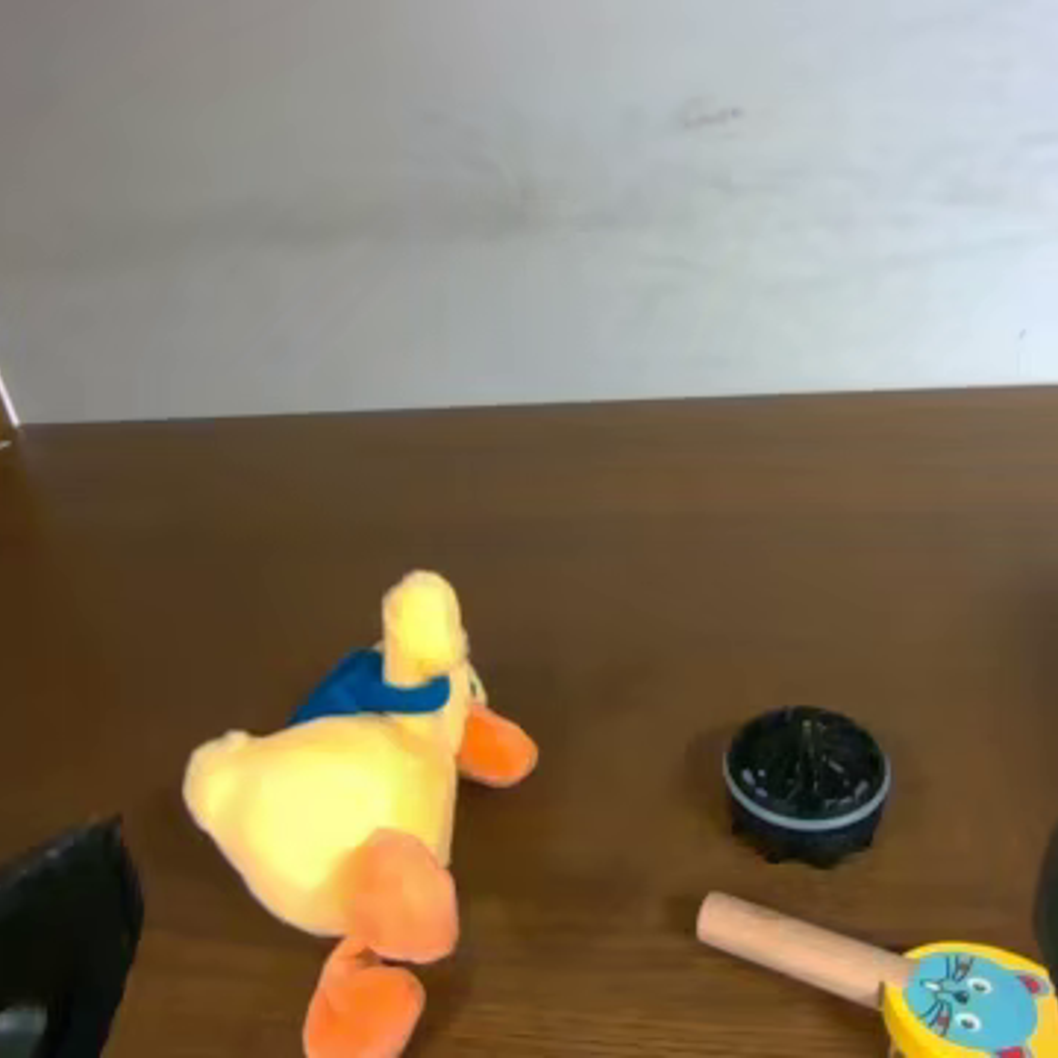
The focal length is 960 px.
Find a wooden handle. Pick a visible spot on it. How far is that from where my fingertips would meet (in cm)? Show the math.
Where the fingertips would meet: at (585, 869), depth ≈ 9.5 cm
Wooden handle: at (750, 930), depth ≈ 26.9 cm
Forward = object depth − fingertip depth = 26.9 − 9.5 = 17.4 cm
Right of the fingertips ≈ 4.5 cm
Down from the fingertips ≈ 7.9 cm
Total distance = √(forward² + right² + down²) = √(17.4² + 4.5² + 7.9²) = 19.6 cm
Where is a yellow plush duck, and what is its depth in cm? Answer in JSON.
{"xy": [318, 797], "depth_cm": 26.8}
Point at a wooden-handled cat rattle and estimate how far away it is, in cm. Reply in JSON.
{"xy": [965, 1000], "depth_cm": 23.7}
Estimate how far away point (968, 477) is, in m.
0.50
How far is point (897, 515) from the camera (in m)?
0.47
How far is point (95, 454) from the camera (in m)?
0.65
